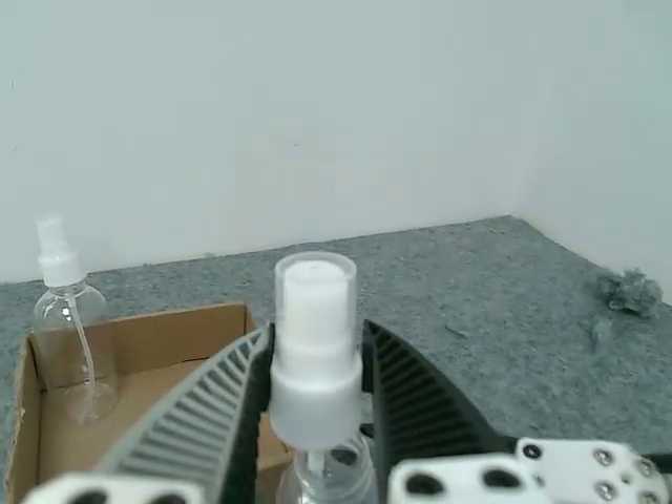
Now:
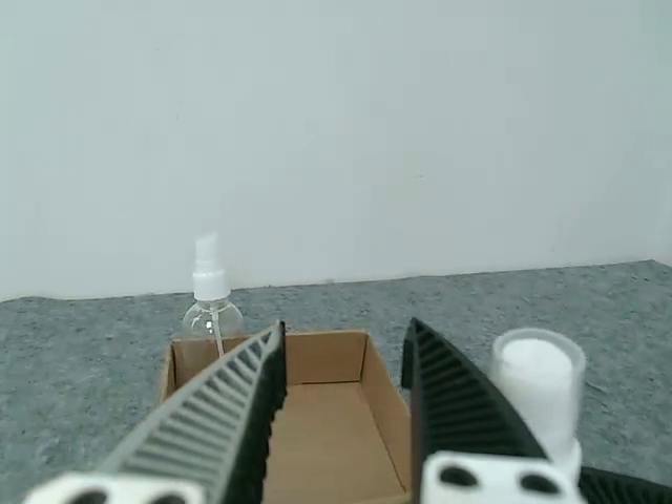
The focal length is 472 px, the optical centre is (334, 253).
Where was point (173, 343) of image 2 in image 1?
[30, 335]
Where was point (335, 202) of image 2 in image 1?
[208, 173]
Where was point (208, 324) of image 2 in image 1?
[65, 312]
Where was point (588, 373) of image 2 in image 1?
[454, 321]
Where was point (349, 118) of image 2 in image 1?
[214, 84]
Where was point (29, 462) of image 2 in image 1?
out of view
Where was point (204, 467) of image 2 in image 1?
on the gripper
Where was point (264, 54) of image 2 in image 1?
[111, 14]
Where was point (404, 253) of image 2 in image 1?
[285, 222]
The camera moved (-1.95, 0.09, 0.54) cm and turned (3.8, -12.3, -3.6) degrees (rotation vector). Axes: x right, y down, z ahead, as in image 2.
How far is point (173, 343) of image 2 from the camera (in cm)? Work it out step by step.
Match in image 1: (30, 335)
Lens distortion: small
With the camera's turn undone = (30, 335) rotated by (-3.8, 12.3, 3.6) degrees = (150, 343)
Shift in x = 150 - 173 = -23 px
Pixels from centre = 150 - 334 = -184 px
Depth = (focal length * move right - pixels from centre * move ahead) / shift = (472 * (-1.95) - (-184) * 0.54) / (-23) = (-920.4 - (-99.36)) / (-23) = -821.04 / (-23) = 35.7 cm
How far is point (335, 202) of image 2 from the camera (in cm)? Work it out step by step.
Match in image 1: (208, 173)
Lens distortion: small
With the camera's turn undone = (208, 173) rotated by (-3.8, 12.3, 3.6) degrees = (317, 203)
Shift in x = 317 - 335 = -18 px
Pixels from centre = 317 - 334 = -17 px
Depth = (focal length * move right - pixels from centre * move ahead) / shift = (472 * (-1.95) - (-17) * 0.54) / (-18) = (-920.4 - (-9.18)) / (-18) = -911.22 / (-18) = 50.6 cm
